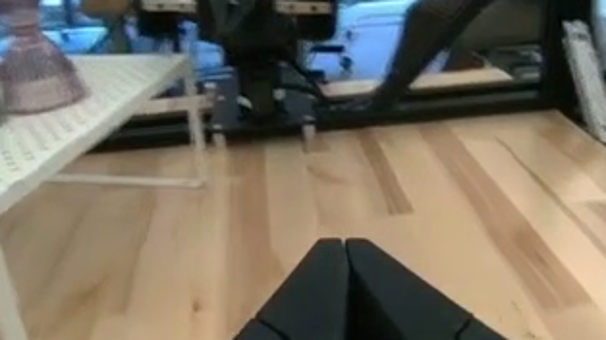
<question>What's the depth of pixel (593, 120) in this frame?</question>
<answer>0.690 metres.</answer>
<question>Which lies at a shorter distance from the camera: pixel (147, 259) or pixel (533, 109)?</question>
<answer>Pixel (147, 259).</answer>
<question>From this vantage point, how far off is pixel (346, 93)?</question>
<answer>0.808 metres.</answer>
